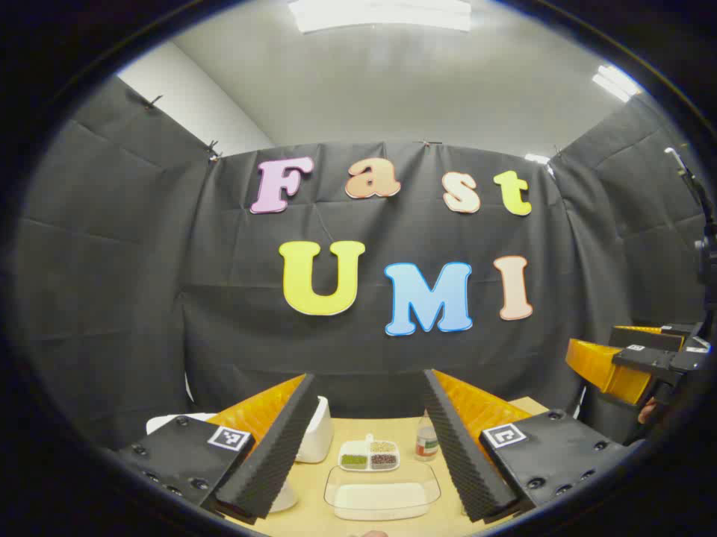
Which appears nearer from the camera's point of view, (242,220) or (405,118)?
(242,220)

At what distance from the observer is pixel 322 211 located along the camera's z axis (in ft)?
3.380

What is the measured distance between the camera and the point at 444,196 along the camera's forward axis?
983mm

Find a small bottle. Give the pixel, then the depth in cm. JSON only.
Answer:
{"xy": [426, 440], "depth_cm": 42.0}

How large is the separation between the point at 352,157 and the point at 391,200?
0.349 meters

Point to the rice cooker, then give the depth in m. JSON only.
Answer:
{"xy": [316, 436], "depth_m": 0.461}

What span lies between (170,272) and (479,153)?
1681mm

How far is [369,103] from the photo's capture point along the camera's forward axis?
191.6 centimetres

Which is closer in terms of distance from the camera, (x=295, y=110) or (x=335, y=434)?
(x=335, y=434)

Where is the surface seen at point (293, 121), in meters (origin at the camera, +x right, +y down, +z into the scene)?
(-0.789, -1.981, 2.236)

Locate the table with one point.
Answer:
[320, 491]

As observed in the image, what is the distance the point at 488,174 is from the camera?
987mm

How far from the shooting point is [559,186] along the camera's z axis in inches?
30.21

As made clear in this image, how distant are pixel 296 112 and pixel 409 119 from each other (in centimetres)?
126.2

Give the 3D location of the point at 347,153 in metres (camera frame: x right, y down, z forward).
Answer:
(-0.061, -0.677, 1.098)

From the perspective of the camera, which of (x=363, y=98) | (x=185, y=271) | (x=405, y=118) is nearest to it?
(x=185, y=271)

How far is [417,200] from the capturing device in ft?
3.274

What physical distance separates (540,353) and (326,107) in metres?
2.939

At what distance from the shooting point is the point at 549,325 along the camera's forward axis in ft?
2.582

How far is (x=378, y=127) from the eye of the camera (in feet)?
7.547
